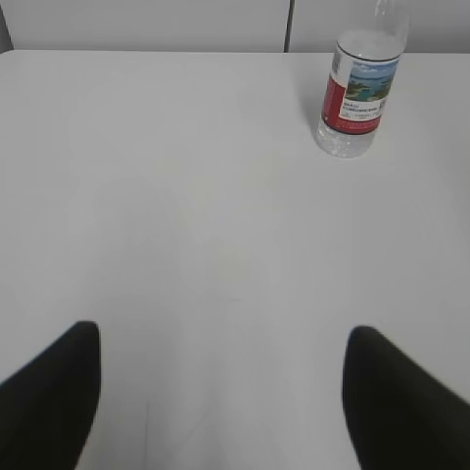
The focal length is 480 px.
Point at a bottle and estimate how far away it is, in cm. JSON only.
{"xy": [369, 49], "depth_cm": 46.8}
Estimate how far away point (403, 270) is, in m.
0.44
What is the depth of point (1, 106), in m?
0.61
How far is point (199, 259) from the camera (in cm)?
44.8
